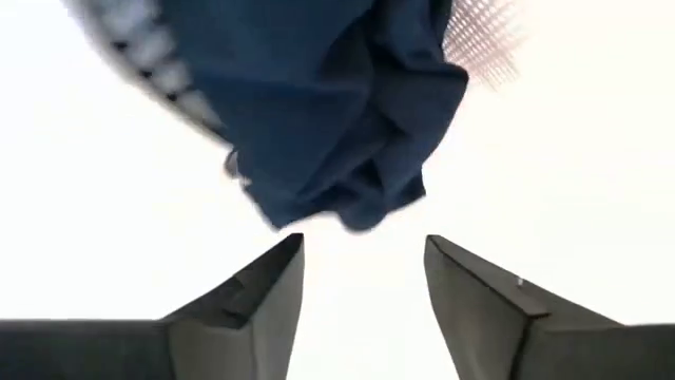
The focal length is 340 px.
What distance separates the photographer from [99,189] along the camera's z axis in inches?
10.75

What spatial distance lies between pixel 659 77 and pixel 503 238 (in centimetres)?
15.6

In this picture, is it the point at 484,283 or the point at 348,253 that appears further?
the point at 348,253

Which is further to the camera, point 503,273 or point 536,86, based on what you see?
point 536,86

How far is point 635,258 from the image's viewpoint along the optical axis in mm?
263

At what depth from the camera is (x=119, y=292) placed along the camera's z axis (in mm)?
293

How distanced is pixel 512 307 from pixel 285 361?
49 mm

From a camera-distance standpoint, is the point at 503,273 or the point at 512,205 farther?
the point at 512,205

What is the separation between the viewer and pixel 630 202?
10.07 inches

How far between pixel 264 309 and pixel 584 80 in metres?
0.283

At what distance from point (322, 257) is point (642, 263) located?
0.254 m

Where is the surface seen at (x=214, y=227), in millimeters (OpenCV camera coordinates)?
(-99, 32, 277)

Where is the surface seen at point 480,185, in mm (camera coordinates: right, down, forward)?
(112, -2, 260)

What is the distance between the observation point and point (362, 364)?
0.295m

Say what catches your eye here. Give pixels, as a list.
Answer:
- dark garment (328,116)

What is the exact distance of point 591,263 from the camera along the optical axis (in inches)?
10.50

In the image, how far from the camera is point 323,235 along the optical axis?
27.3cm

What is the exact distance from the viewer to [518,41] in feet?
0.783
